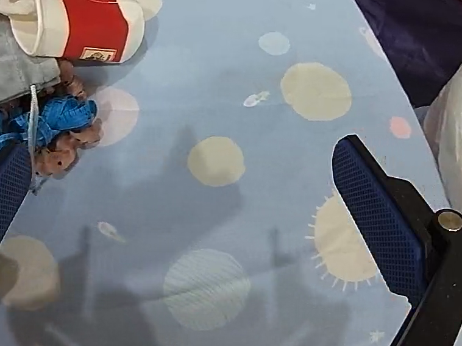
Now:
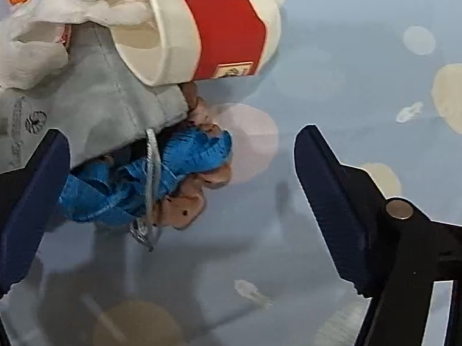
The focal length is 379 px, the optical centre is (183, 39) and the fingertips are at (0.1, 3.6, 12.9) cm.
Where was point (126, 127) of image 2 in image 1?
[16, 83]
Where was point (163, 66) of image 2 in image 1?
[38, 41]
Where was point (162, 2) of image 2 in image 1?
out of view
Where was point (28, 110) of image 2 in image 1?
out of view
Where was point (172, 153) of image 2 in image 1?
[50, 111]
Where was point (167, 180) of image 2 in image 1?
[44, 130]
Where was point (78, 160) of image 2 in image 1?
out of view
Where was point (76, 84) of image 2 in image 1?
out of view
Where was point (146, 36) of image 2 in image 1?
[32, 23]
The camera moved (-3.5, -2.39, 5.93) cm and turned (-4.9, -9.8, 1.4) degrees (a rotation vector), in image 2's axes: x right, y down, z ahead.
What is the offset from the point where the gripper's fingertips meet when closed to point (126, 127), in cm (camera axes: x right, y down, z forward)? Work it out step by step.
Match in image 1: (16, 83)
Lens distortion: large, but it has little effect on this depth
Without the rotation = (16, 83) rotated by (4.9, 9.8, -1.4) degrees = (90, 52)
Parallax in y = 52 − 127 = -75 px
Pixels from centre = 52 − 39 = 13 px
Depth = (focal length × move down − pixels from centre × move ahead) ÷ parallax = (379 × (-2.39) − 13 × 5.93) ÷ (-75) = (-905.81 − 77.09) ÷ (-75) = -982.9 ÷ (-75) = 13.1 cm
Right of the camera = (x − centre x) × depth ÷ focal length = (126 − 183) × 13.1 ÷ 379 = -2.0 cm
Down from the camera = (y − centre y) × depth ÷ focal length = (127 − 39) × 13.1 ÷ 379 = 3.0 cm
From the fingertips = (right, down, depth) − fingertips = (-2.0, 3.0, 13.1) − (0.1, 3.6, 12.9) = (-2.1, -0.6, 0.2) cm
Between the fingers? maybe
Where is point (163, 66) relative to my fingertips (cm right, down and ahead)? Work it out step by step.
Match in image 1: (38, 41)
Lens distortion: too large to triangulate
Depth ≈ 13.9 cm
Right of the camera = (x − centre x) × depth ÷ focal length = (163 − 183) × 13.9 ÷ 379 = -0.7 cm
Down from the camera = (y − centre y) × depth ÷ focal length = (66 − 39) × 13.9 ÷ 379 = 1.0 cm
From the fingertips = (right, down, depth) − fingertips = (-0.7, 1.0, 13.9) − (0.1, 3.6, 12.9) = (-0.8, -2.6, 1.0) cm
Between the fingers? no
